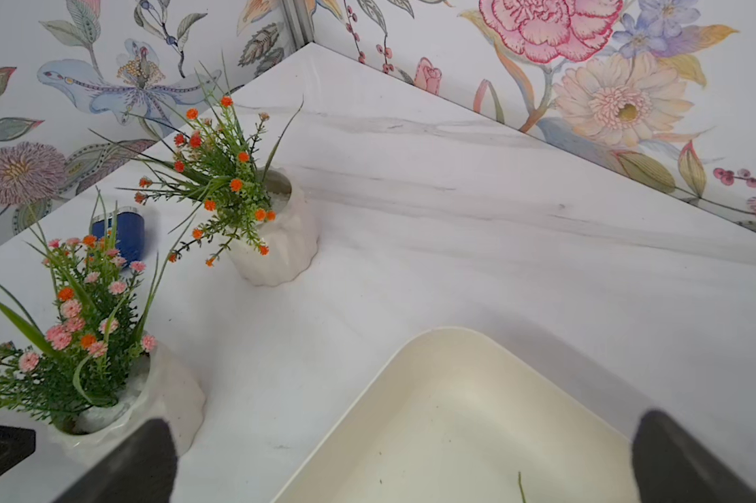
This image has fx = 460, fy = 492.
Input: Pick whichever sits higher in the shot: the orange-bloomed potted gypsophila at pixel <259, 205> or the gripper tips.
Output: the orange-bloomed potted gypsophila at pixel <259, 205>
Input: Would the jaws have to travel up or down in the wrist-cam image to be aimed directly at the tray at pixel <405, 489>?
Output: down
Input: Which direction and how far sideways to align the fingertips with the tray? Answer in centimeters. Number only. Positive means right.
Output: +0.4
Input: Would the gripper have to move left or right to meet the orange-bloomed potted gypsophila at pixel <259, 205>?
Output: left
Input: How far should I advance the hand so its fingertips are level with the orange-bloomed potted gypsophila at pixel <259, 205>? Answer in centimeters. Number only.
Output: 28.4
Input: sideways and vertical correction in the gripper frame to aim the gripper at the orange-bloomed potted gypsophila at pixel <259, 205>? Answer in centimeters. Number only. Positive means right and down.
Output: [-12.1, +9.7]
